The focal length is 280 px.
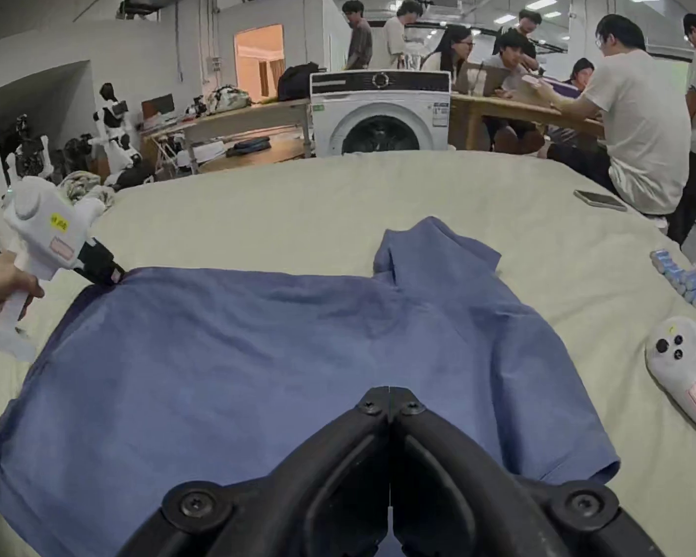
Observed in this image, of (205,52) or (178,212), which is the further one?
(205,52)

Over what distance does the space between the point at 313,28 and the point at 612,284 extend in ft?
20.773

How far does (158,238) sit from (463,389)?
1.756 feet

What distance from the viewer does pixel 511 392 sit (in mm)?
150

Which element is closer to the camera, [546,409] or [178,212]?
[546,409]

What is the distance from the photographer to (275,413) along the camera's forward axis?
0.564ft

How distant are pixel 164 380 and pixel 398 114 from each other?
1171 mm

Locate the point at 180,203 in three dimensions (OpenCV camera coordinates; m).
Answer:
(-0.409, -0.172, 0.588)

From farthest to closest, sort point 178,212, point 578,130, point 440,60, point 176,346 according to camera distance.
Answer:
point 440,60, point 578,130, point 178,212, point 176,346

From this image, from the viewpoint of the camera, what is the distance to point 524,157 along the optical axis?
2.397 feet

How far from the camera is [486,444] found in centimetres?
13.8

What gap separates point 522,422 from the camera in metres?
0.132

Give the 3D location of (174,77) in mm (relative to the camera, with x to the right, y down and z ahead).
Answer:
(-3658, -3877, 3968)

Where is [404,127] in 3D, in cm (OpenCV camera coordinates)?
(22.6, -64.3, 106.0)

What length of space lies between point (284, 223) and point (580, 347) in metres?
0.423

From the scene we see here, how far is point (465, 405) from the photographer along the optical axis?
161mm

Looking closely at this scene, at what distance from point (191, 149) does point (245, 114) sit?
553 millimetres

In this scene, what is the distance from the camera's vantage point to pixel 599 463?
0.303ft

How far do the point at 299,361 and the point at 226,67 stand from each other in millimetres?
6742

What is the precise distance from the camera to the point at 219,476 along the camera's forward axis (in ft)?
0.455

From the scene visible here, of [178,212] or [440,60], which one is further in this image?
[440,60]

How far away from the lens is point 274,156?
1471 millimetres

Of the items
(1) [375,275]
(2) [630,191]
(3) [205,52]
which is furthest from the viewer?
(3) [205,52]
